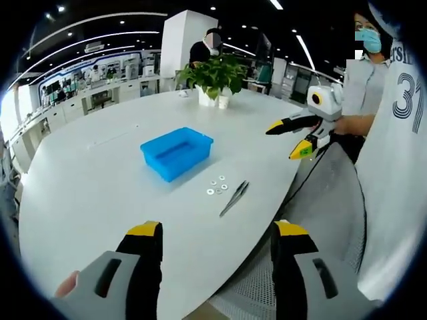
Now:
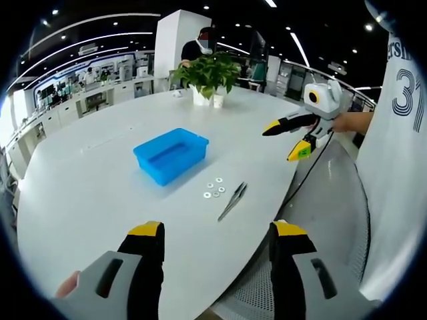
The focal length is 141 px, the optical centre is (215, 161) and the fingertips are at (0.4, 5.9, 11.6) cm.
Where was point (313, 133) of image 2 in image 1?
[315, 133]
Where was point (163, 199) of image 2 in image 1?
[167, 195]
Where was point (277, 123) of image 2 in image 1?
[281, 122]
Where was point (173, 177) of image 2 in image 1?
[178, 174]
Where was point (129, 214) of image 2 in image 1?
[134, 209]
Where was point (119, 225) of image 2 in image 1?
[123, 220]
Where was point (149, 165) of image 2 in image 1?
[155, 161]
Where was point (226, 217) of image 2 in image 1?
[227, 213]
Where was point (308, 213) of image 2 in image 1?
[308, 211]
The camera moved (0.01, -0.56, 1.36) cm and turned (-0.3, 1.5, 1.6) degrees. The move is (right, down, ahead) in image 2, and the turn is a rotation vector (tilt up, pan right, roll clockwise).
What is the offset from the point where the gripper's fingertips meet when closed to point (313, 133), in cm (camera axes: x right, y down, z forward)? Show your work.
Match in image 1: (315, 133)
Lens distortion: too large to triangulate
Depth by eye ≈ 22.1 cm
Right of the camera ≈ 18.8 cm
Down from the camera ≈ -5.5 cm
Offset = (right, down, depth) − fingertips = (18.8, -5.5, 22.1) − (0.4, 5.9, 11.6) = (18.4, -11.4, 10.5) cm
If I closed now, would that point be between the fingertips? no
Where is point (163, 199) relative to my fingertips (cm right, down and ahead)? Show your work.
Match in image 1: (167, 195)
Lens distortion: small
Corrected for the turn = (167, 195) rotated by (0.3, -1.5, -1.6) degrees = (164, 196)
Parallax in y = 196 − 199 = -3 px, too small to triangulate
Depth by eye ≈ 27.3 cm
Right of the camera ≈ -11.0 cm
Down from the camera ≈ 8.0 cm
Offset = (right, down, depth) − fingertips = (-11.0, 8.0, 27.3) − (0.4, 5.9, 11.6) = (-11.4, 2.1, 15.7) cm
If I closed now, would that point be between the fingertips? no
